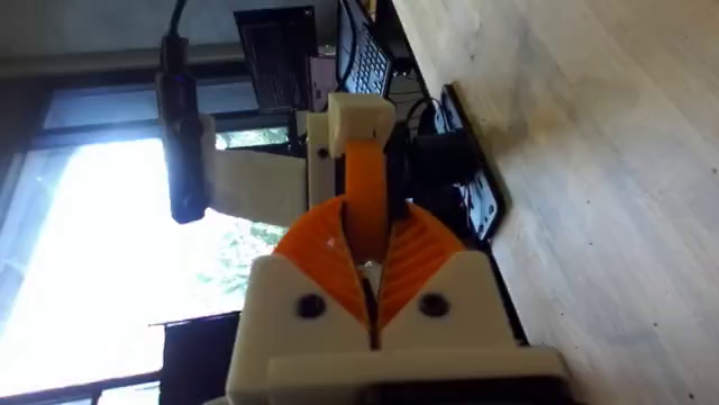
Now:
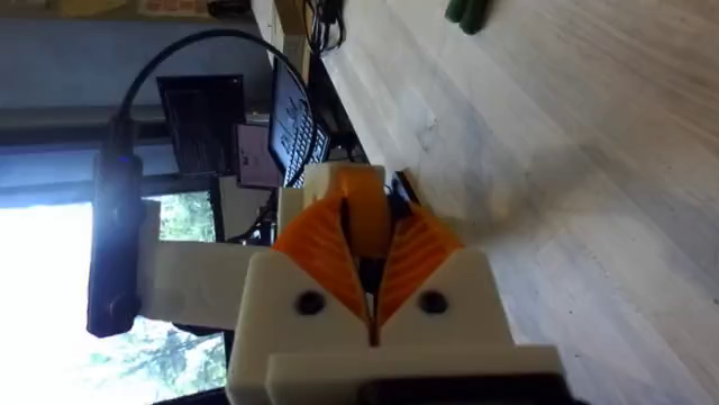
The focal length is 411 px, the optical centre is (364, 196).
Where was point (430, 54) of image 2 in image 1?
out of view
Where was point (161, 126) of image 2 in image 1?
[242, 63]
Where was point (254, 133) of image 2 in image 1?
[325, 66]
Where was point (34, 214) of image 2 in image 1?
[141, 146]
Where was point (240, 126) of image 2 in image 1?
[313, 59]
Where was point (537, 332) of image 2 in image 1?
[558, 223]
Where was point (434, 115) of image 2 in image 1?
[479, 18]
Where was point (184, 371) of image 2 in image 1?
hidden
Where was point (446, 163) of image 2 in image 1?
[488, 68]
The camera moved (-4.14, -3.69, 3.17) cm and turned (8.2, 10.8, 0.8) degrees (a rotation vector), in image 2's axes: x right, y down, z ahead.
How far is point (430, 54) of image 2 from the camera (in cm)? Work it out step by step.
In image 1: out of view, so can't triangulate
Depth by eye ~ 44.8 cm
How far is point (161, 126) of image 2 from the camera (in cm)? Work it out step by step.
In image 1: (242, 63)
Lens distortion: small
Corrected for the turn = (242, 63) rotated by (-8.2, -10.8, -0.8) degrees = (156, 120)
Shift in y = 120 - 126 = -6 px, too small to triangulate
Depth by eye ~ 243.8 cm
